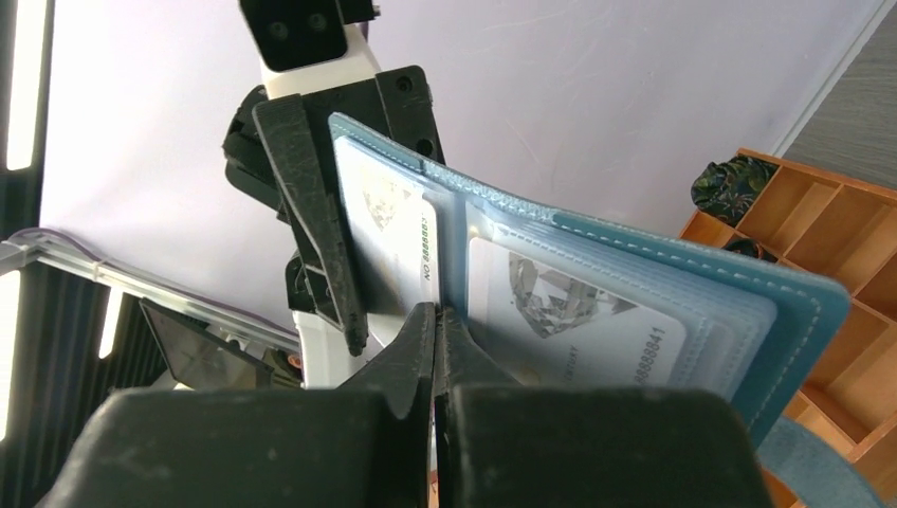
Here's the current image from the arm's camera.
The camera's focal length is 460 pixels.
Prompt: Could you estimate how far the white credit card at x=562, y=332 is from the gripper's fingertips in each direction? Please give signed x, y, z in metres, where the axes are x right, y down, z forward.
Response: (0.033, 0.000, -0.035)

